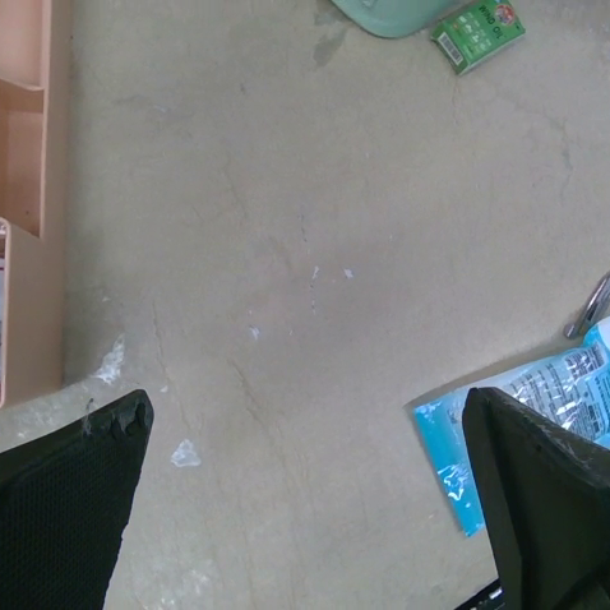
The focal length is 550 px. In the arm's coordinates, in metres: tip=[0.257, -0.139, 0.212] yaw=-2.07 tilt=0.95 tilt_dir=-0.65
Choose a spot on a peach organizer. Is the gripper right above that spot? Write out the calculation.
Peach organizer: pixel (5, 227)
Where the gripper would land: (267, 381)
Gap right in the picture: about -0.121 m
Gap up in the picture: about 0.069 m
Picture right, in the arm's axes = (cos(yaw), sin(yaw)) = (cos(-2.07), sin(-2.07)) = (-0.479, -0.878)
Picture up, in the arm's axes = (-sin(yaw), cos(yaw)) = (0.878, -0.479)
Move = gap right * picture right + gap up * picture up = -0.121 * (-0.479, -0.878) + 0.069 * (0.878, -0.479) = (0.119, 0.073) m
New position = tip + move = (0.257, -0.139) + (0.119, 0.073) = (0.376, -0.066) m
Distance to move = sqrt(0.119^2 + 0.073^2) = 0.140 m
Lined up (within 0.02 m)? 0.140 >= 0.02, so no
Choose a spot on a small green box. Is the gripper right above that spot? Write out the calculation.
Small green box: pixel (483, 28)
Where the gripper would land: (267, 381)
Gap right in the picture: about 0.138 m
Gap up in the picture: about 0.237 m
Picture right, in the arm's axes = (cos(yaw), sin(yaw)) = (cos(-2.07), sin(-2.07)) = (-0.479, -0.878)
Picture up, in the arm's axes = (-sin(yaw), cos(yaw)) = (0.878, -0.479)
Move = gap right * picture right + gap up * picture up = 0.138 * (-0.479, -0.878) + 0.237 * (0.878, -0.479) = (0.142, -0.235) m
New position = tip + move = (0.257, -0.139) + (0.142, -0.235) = (0.399, -0.374) m
Distance to move = sqrt(0.142^2 + (-0.235)^2) = 0.275 m
Lined up (within 0.02 m)? 0.275 >= 0.02, so no
